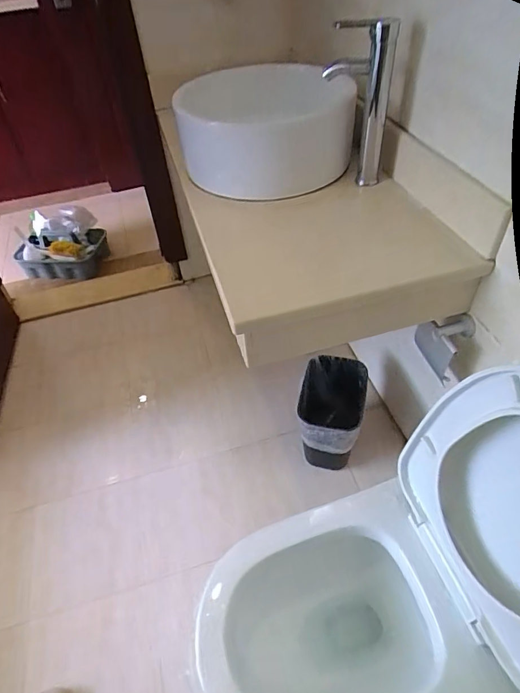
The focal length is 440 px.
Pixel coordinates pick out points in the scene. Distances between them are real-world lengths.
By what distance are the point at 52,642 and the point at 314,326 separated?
3.183ft

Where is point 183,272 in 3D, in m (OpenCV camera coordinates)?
(-0.325, -0.314, 1.852)

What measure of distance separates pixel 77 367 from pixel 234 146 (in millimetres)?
981

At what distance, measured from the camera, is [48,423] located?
143.8 cm

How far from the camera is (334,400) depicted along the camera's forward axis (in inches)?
48.61

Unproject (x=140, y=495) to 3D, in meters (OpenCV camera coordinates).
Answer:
(-0.345, 0.432, 1.266)

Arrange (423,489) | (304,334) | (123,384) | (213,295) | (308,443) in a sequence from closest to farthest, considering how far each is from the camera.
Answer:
(423,489) → (304,334) → (308,443) → (123,384) → (213,295)

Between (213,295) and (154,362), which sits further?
(213,295)

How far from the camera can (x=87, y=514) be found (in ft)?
4.055

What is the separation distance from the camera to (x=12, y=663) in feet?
3.293

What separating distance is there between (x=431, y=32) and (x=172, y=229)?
1074 mm

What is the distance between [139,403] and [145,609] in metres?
0.642

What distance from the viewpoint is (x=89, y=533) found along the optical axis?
1.194m

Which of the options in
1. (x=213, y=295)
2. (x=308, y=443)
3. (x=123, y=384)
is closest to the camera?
(x=308, y=443)

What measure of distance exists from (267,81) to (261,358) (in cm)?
76.1

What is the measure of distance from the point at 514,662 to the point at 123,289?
170.8 cm

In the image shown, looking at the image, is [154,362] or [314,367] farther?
[154,362]

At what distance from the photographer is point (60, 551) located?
1155 millimetres

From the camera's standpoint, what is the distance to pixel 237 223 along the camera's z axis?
1.006 metres

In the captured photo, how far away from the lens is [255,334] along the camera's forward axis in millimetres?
777

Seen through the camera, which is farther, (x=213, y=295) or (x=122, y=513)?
(x=213, y=295)

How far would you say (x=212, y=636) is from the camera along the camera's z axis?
0.660 m

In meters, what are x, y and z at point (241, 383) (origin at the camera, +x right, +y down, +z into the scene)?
(-0.065, 0.125, 1.494)
